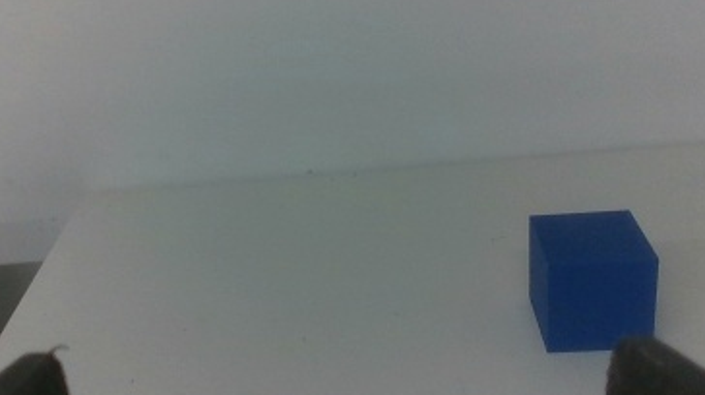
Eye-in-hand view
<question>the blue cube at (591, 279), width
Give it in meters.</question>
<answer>~0.058 m.</answer>
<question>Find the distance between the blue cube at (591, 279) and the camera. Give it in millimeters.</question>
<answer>~400 mm.</answer>
